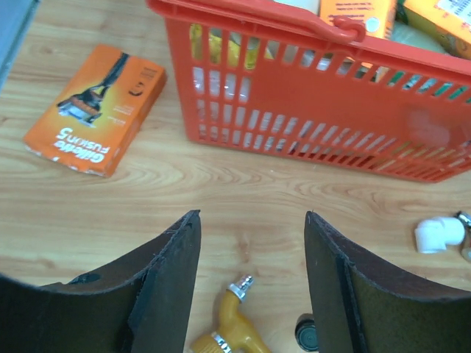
**the orange box seen at [81, 135] vs the brass fitting seen at [235, 336], which is further away
Format: JSON**
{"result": "orange box"}

**With the gripper opened to 61 millimetres, will the orange box seen at [81, 135] fit between the fingers? Format: JSON**
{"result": false}

**How far should the jaws open to grab the white elbow fitting seen at [441, 232]? Use mm. Format: JSON**
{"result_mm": 45}

**How long is it, the white elbow fitting seen at [441, 232]? Use mm. Format: JSON**
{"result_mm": 65}

**How far is the brass fitting seen at [235, 336] located from the orange box seen at [81, 135]? Use mm. Format: JSON**
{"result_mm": 289}

